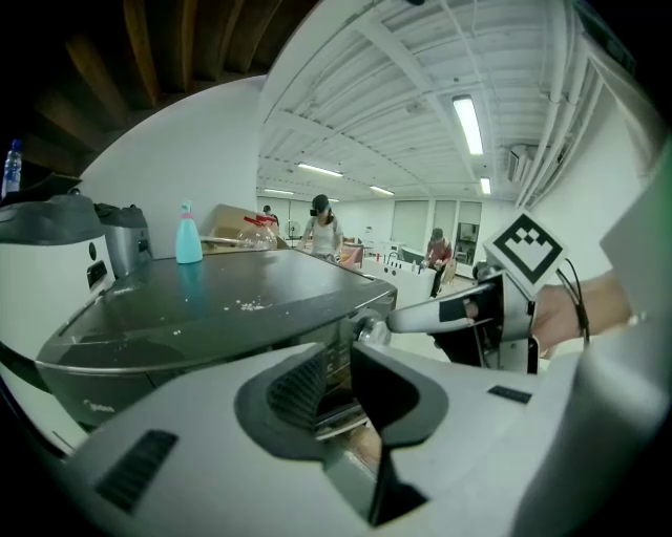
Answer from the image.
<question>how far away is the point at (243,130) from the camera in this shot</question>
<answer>Approximately 110.2 centimeters.</answer>
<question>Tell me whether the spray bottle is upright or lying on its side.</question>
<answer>Upright</answer>
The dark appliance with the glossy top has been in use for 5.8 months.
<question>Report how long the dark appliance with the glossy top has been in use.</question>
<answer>It has been in use for 5.8 months.</answer>
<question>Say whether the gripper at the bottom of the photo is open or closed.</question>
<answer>Open</answer>
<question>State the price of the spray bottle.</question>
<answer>The photo doesn't show what the spray bottle cost, so I can't tell.</answer>
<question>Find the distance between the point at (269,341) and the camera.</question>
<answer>Approximately 14.2 centimeters.</answer>
